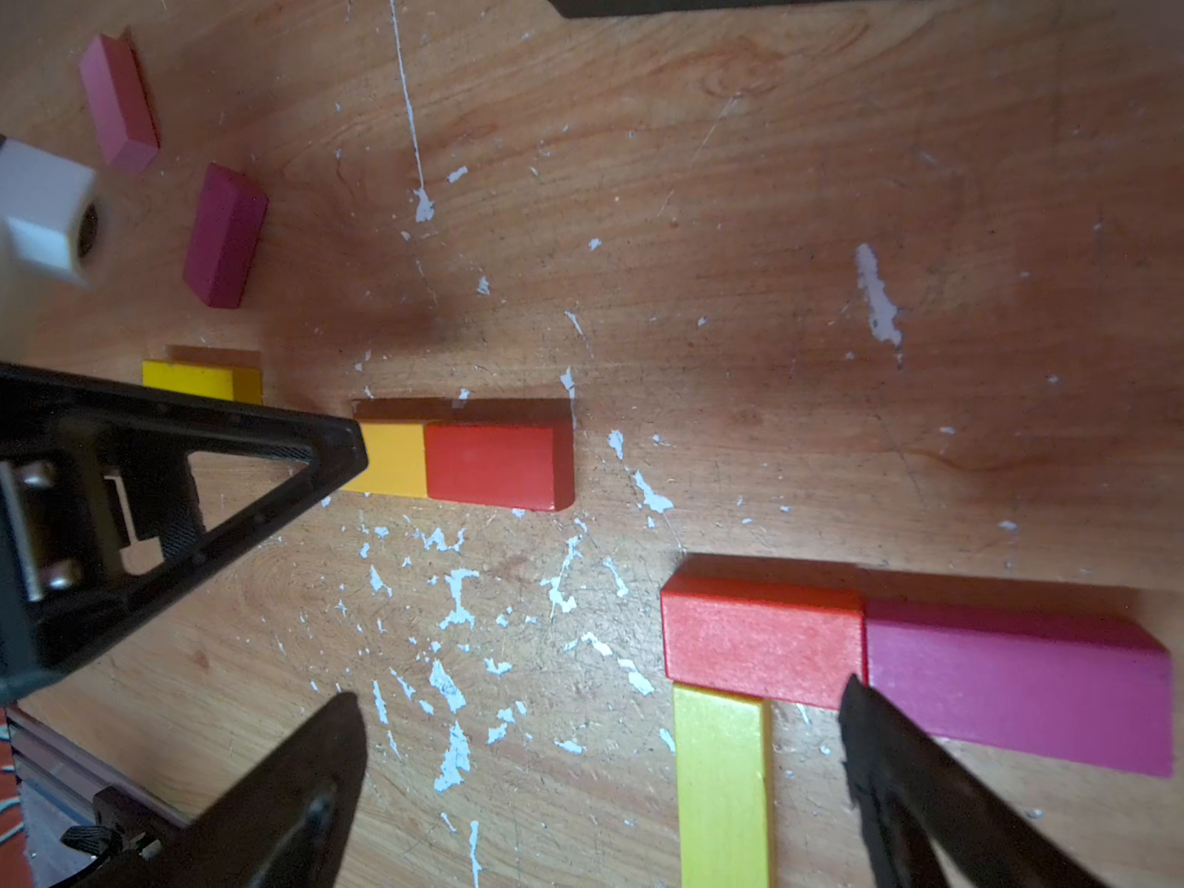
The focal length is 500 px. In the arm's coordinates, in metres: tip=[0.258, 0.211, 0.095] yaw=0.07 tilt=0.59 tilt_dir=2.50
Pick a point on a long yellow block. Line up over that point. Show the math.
Long yellow block: at (719, 723)
Spot straight below the gripper: (707, 587)
Error right in the picture ≈ 0.005 m
Error up in the picture ≈ -0.040 m
Picture right, in the arm's axes = (cos(yaw), sin(yaw)) = (cos(0.07), sin(0.07)) = (0.998, 0.070)
Picture up, in the arm's axes = (-sin(yaw), cos(yaw)) = (-0.070, 0.998)
Move = error right × picture right + error up × picture up = 0.005 × (0.998, 0.070) + (-0.040) × (-0.070, 0.998) = (0.008, -0.040) m
Goal = tip + move = (0.258, 0.211) + (0.008, -0.040) = (0.266, 0.171) m
Length of the move = √(0.008² + (-0.040)²) = 0.041 m
Lined up to begin with (within 0.02 m)? 0.041 ≥ 0.02, so no
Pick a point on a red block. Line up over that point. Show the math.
Red block: at (759, 639)
Spot straight below the gripper: (707, 587)
Error right in the picture ≈ 0.016 m
Error up in the picture ≈ -0.011 m
Picture right, in the arm's axes = (cos(yaw), sin(yaw)) = (cos(0.07), sin(0.07)) = (0.998, 0.070)
Picture up, in the arm's axes = (-sin(yaw), cos(yaw)) = (-0.070, 0.998)
Move = error right × picture right + error up × picture up = 0.016 × (0.998, 0.070) + (-0.011) × (-0.070, 0.998) = (0.017, -0.010) m
Goal = tip + move = (0.258, 0.211) + (0.017, -0.010) = (0.275, 0.201) m
Length of the move = √(0.017² + (-0.010)²) = 0.01972 m
Lined up to begin with (within 0.02 m)? 0.01972 < 0.02, so yes
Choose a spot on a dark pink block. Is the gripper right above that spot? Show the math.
Dark pink block: at (1030, 682)
Spot straight below the gripper: (707, 587)
Error right in the picture ≈ 0.081 m
Error up in the picture ≈ -0.008 m
Picture right, in the arm's axes = (cos(yaw), sin(yaw)) = (cos(0.07), sin(0.07)) = (0.998, 0.070)
Picture up, in the arm's axes = (-sin(yaw), cos(yaw)) = (-0.070, 0.998)
Move = error right × picture right + error up × picture up = 0.081 × (0.998, 0.070) + (-0.008) × (-0.070, 0.998) = (0.081, -0.002) m
Goal = tip + move = (0.258, 0.211) + (0.081, -0.002) = (0.339, 0.209) m
Length of the move = √(0.081² + (-0.002)²) = 0.081 m
Lined up (within 0.02 m)? 0.081 ≥ 0.02, so no
